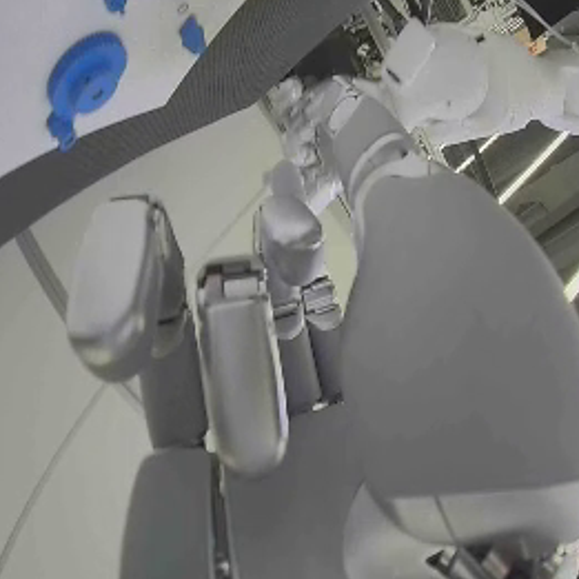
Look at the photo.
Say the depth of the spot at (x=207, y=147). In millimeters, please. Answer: The camera is 1227 millimeters from the spot at (x=207, y=147).
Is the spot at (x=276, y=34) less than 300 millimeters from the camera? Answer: no
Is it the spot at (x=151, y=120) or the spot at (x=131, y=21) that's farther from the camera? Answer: The spot at (x=151, y=120) is deeper.
